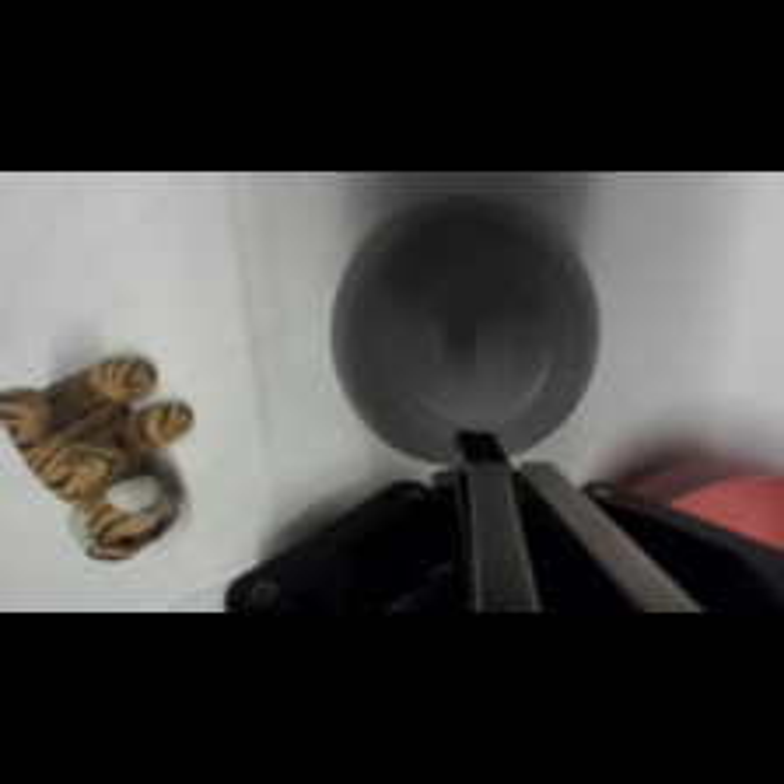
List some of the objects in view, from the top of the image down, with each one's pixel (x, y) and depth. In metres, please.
tiger plush toy: [82, 435]; 0.270 m
red bowl: [743, 498]; 0.301 m

